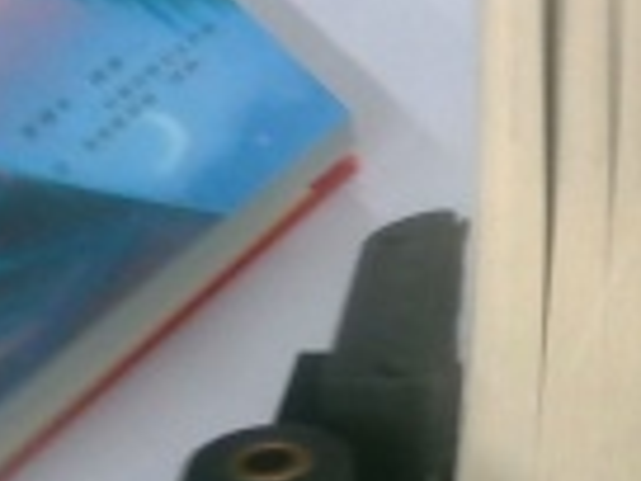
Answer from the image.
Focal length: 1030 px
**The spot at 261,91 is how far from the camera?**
Estimated at 330 mm.

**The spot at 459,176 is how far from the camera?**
Estimated at 360 mm.

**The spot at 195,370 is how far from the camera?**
Estimated at 348 mm.

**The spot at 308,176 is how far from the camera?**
Estimated at 336 mm.

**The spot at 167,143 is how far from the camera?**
Estimated at 329 mm.

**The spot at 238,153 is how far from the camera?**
Estimated at 324 mm.

